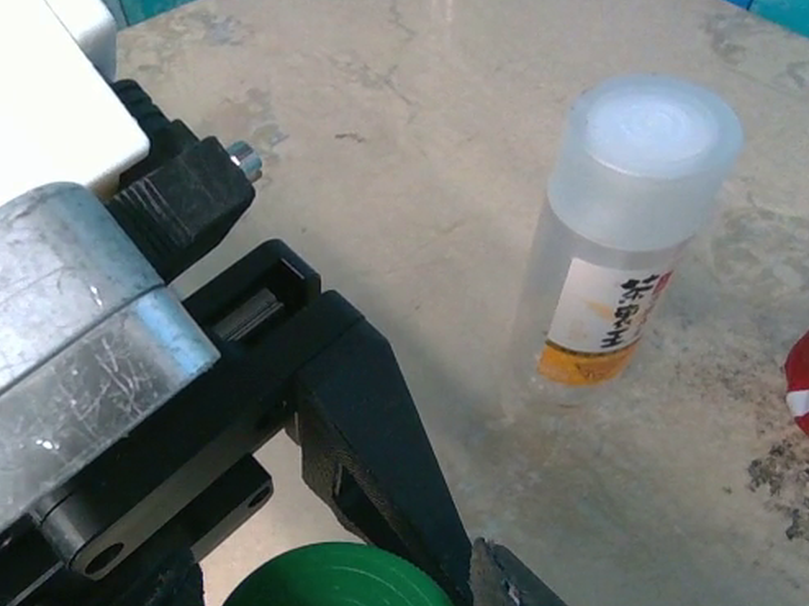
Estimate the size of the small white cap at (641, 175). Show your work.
True size ≈ 6.3 cm
Endpoints: (619, 248), (671, 79)
Size in the image = √((671 − 619)² + (248 − 79)²) = 177 px
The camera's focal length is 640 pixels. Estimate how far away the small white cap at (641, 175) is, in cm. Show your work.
Distance = focal length × true size / size in the image = 640 × 6.3 / 177 = 22.8 cm
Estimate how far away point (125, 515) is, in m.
0.10
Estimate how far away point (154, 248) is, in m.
0.07
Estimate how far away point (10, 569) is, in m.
0.11
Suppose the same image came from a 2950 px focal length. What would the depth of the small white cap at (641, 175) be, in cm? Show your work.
Distance = focal length × true size / size in the image = 2950 × 6.3 / 177 = 105.0 cm
